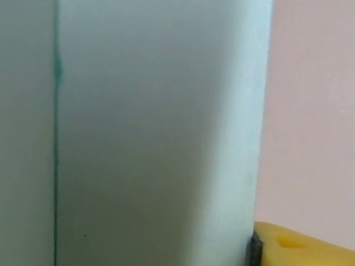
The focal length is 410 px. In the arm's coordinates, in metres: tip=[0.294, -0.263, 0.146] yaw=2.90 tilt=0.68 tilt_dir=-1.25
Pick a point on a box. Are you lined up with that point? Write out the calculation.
Box: at (88, 73)
Where the gripper would land if lowered straight down: (147, 244)
Offset right in the image ~ 0.003 m
Offset up in the image ~ 0.036 m
Image right, in the arm's axes = (cos(yaw), sin(yaw)) = (cos(2.90), sin(2.90)) = (-0.971, 0.239)
Image up, in the arm's axes = (-sin(yaw), cos(yaw)) = (-0.239, -0.971)
Move = offset right * image right + offset up * image up = 0.003 * (-0.971, 0.239) + 0.036 * (-0.239, -0.971) = (-0.012, -0.034) m
Target = tip + move = (0.294, -0.263) + (-0.012, -0.034) = (0.282, -0.297) m
Distance to move = sqrt((-0.012)**2 + (-0.034)**2) = 0.036 m
Lined up (within 0.02 m)? 0.036 >= 0.02, so no
